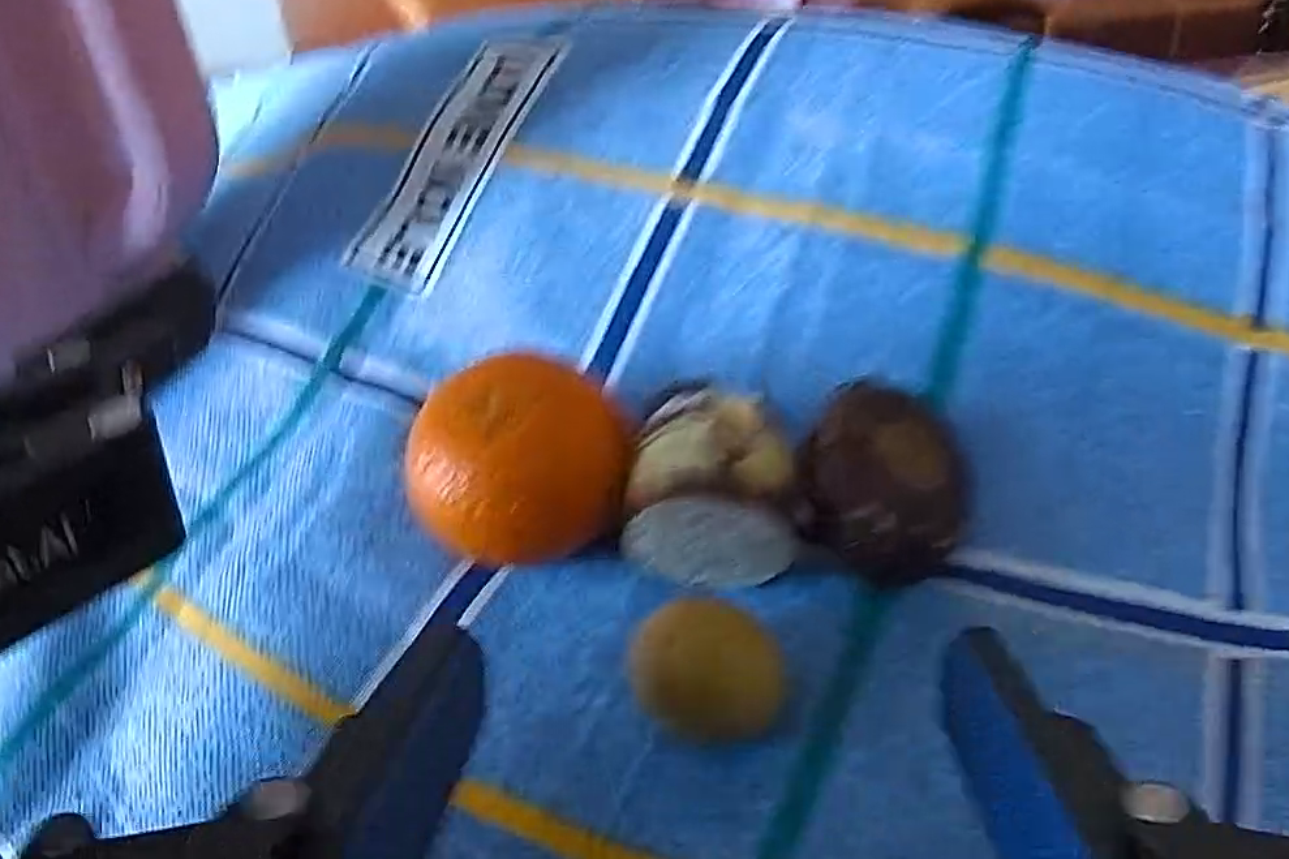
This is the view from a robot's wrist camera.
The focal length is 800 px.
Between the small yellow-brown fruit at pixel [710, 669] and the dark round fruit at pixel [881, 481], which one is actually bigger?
the dark round fruit
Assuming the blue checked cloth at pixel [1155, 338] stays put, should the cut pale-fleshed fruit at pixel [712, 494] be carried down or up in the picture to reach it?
up
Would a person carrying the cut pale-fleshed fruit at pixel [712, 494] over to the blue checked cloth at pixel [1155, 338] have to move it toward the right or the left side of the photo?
right
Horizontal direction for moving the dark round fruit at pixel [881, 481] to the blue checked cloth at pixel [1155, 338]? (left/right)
right
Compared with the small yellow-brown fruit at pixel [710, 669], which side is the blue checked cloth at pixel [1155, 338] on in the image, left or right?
right
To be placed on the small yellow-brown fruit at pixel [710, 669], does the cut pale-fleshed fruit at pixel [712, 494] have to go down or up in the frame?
down
